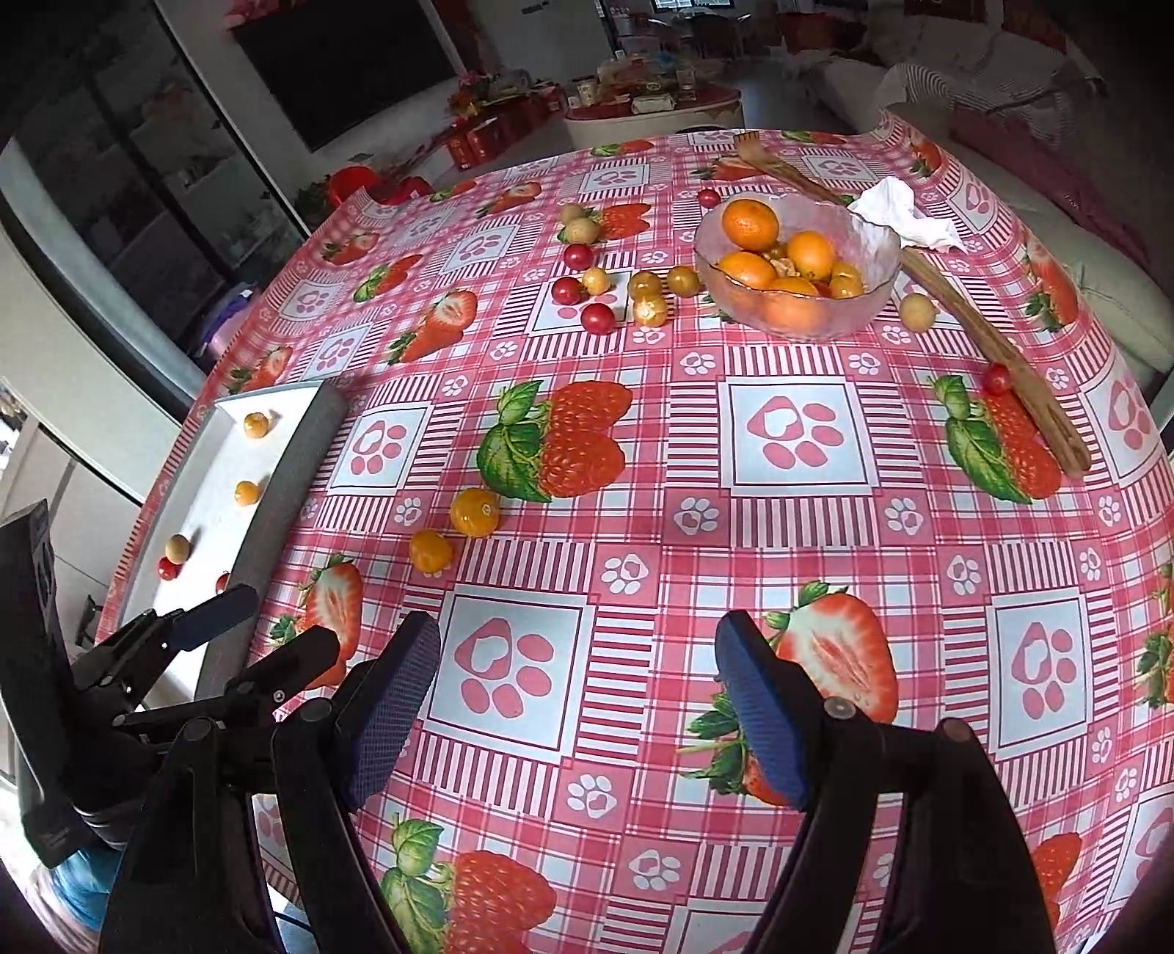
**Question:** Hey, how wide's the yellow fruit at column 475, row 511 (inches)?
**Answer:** 0.9

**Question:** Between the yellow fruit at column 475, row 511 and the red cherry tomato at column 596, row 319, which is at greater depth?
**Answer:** red cherry tomato

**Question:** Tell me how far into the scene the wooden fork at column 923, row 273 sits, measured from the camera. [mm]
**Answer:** 214

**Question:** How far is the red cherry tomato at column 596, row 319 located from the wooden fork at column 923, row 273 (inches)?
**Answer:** 9.4

